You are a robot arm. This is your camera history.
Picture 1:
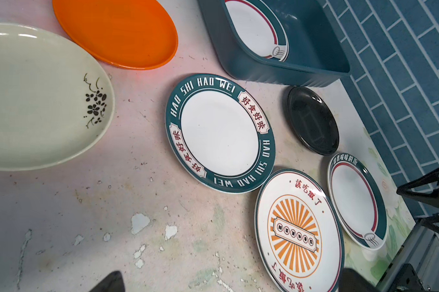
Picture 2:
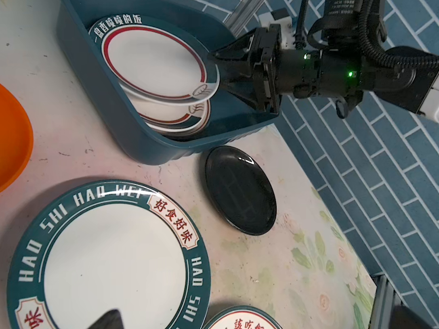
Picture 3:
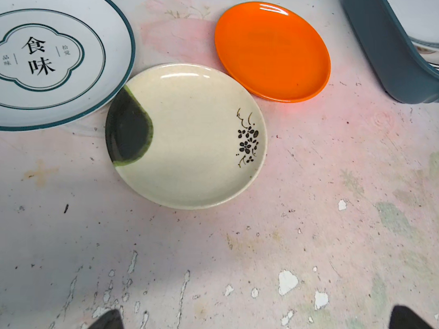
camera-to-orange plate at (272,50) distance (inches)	13.9
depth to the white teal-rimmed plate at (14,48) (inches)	10.5
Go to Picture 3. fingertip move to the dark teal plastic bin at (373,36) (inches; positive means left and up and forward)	[-6.6, 2.6, 13.6]
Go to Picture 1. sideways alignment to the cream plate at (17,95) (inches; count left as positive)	8.3
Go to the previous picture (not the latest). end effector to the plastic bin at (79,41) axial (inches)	10.6
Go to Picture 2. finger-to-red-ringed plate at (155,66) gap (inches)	16.1
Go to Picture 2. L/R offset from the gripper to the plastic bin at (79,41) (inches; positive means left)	7.6
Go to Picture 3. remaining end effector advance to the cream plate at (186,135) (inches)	7.9
